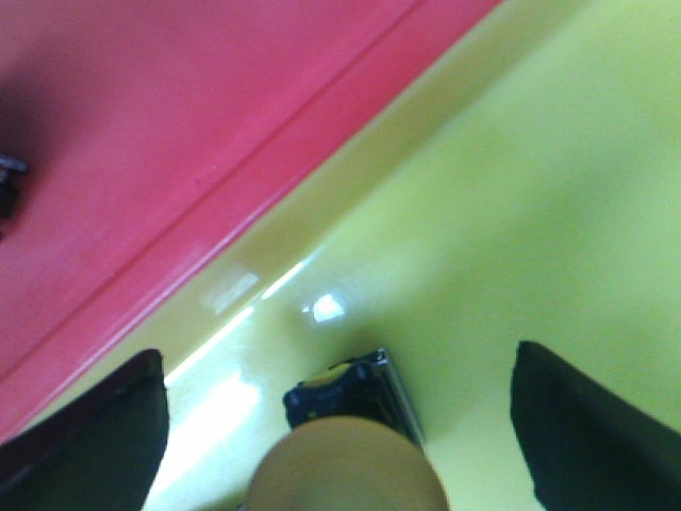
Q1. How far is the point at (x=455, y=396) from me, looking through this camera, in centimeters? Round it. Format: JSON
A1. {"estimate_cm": 17}

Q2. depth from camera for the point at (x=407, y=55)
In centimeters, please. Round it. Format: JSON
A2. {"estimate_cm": 16}

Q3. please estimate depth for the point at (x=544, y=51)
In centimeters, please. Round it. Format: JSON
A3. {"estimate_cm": 16}

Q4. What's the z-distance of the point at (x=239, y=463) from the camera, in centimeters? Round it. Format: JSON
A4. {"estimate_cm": 17}

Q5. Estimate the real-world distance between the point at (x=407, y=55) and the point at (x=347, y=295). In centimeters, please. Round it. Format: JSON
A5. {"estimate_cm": 8}

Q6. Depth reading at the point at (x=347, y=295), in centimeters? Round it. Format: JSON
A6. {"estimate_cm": 17}

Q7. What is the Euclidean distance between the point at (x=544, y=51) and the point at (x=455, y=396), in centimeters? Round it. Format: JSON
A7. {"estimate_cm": 11}

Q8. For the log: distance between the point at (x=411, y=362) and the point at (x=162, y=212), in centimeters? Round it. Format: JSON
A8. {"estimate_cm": 10}

